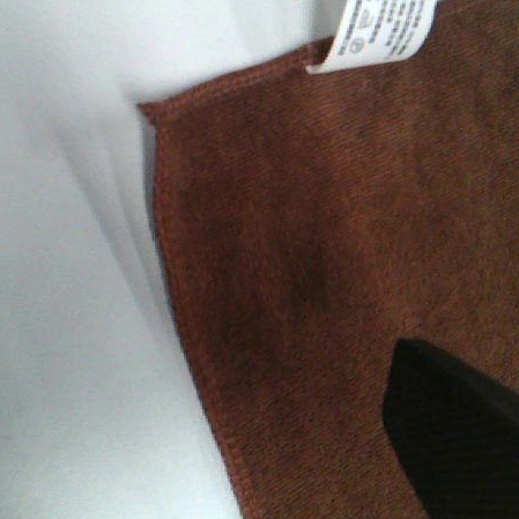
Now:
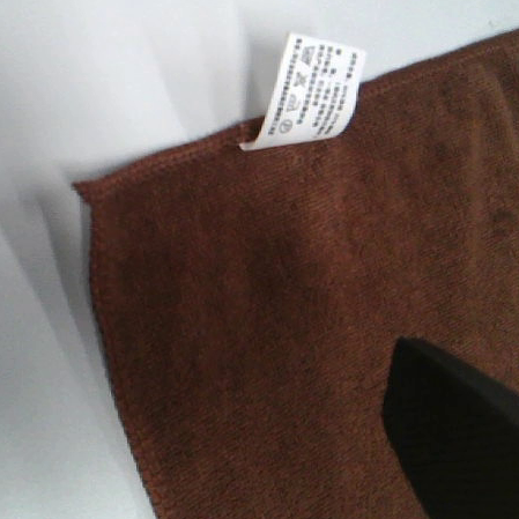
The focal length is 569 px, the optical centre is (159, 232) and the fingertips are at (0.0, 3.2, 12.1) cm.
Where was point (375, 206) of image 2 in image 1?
[446, 135]
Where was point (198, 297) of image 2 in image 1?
[259, 227]
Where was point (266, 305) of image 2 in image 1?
[329, 237]
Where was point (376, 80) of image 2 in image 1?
out of view
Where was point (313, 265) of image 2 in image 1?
[379, 196]
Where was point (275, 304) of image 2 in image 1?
[339, 236]
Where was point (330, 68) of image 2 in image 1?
out of view
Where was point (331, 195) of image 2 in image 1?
[400, 123]
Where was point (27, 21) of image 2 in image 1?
out of view
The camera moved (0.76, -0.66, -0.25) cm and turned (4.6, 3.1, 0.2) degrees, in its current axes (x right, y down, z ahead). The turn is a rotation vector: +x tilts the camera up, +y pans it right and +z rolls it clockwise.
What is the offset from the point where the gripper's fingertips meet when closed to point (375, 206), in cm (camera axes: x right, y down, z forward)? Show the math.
Match in image 1: (446, 135)
Lens distortion: small
With the camera's turn undone = (446, 135) rotated by (-4.6, -3.1, -0.2) degrees = (405, 182)
Parallax in x = 405 − 375 = 30 px
Pixels from centre = 405 − 159 = 246 px
Depth = (focal length × move right − pixels from centre × move ahead) ÷ parallax = (569 × 0.76 − 246 × (-0.25)) ÷ 30 = (432.44 − (-61.5)) ÷ 30 = 493.94 ÷ 30 = 16.5 cm
Right of the camera = (x − centre x) × depth ÷ focal length = (375 − 159) × 16.5 ÷ 569 = 6.3 cm
Down from the camera = (y − centre y) × depth ÷ focal length = (206 − 232) × 16.5 ÷ 569 = -0.8 cm
From the fingertips = (right, down, depth) − fingertips = (6.3, -0.8, 16.5) − (0.0, 3.2, 12.1) = (6.3, -4.0, 4.4) cm
Between the fingers? no
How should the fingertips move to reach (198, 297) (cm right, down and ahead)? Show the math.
Match in image 1: (259, 227)
Lens distortion: small
With the camera's turn undone = (259, 227) rotated by (-4.6, -3.1, -0.2) degrees = (228, 272)
Parallax in x = 228 − 198 = 30 px
Pixels from centre = 228 − 159 = 69 px
Depth = (focal length × move right − pixels from centre × move ahead) ÷ parallax = (569 × 0.76 − 69 × (-0.25)) ÷ 30 = (432.44 − (-17.25)) ÷ 30 = 449.69 ÷ 30 = 15.0 cm
Right of the camera = (x − centre x) × depth ÷ focal length = (198 − 159) × 15.0 ÷ 569 = 1.0 cm
Down from the camera = (y − centre y) × depth ÷ focal length = (297 − 232) × 15.0 ÷ 569 = 1.7 cm
From the fingertips = (right, down, depth) − fingertips = (1.0, 1.7, 15.0) − (0.0, 3.2, 12.1) = (1.0, -1.5, 2.9) cm
Between the fingers? no
